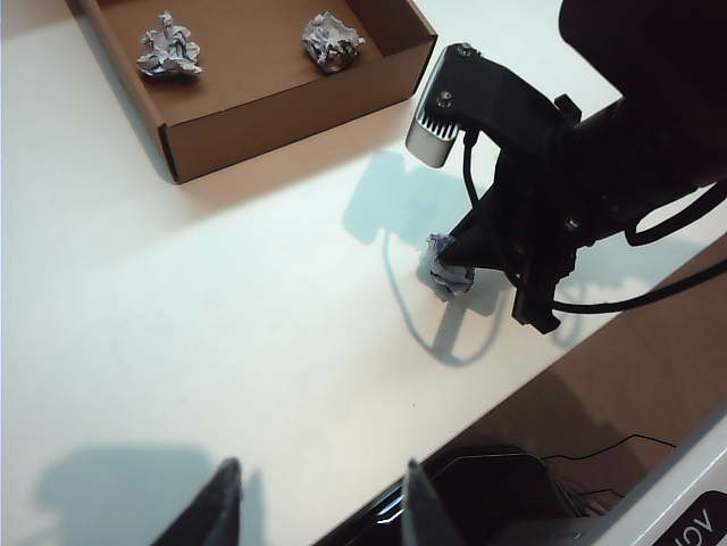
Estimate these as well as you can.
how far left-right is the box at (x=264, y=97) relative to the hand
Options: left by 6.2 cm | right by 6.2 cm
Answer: left by 6.2 cm
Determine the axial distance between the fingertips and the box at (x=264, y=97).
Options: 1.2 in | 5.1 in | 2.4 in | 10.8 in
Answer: 10.8 in
